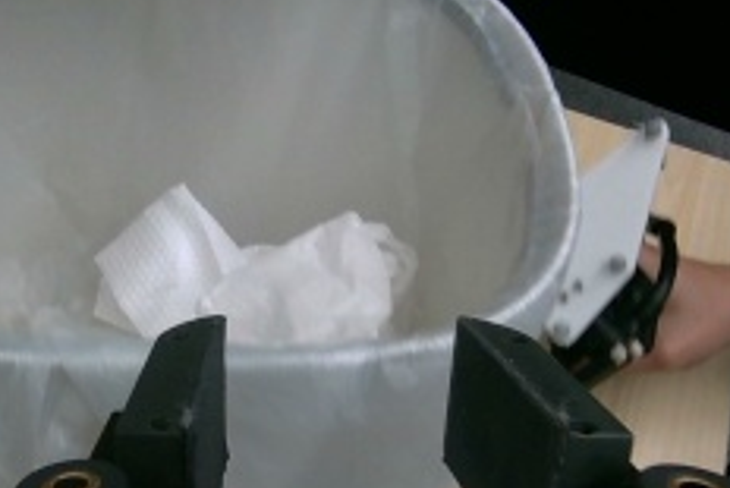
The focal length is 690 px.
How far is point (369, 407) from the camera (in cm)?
14.8
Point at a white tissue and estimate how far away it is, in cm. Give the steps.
Position in the image: (309, 288)
Opposite edges: (99, 256), (406, 280)
Apparent size = sqrt((406 - 99)**2 + (280 - 256)**2) = 308 px
Physical size ~ 12.8 cm
Distance = focal length * physical size / apparent size = 690 * 12.8 / 308 = 28.7 cm
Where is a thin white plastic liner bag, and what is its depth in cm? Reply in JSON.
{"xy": [316, 83], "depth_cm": 27.1}
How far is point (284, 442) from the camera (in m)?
0.149
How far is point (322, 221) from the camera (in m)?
0.308
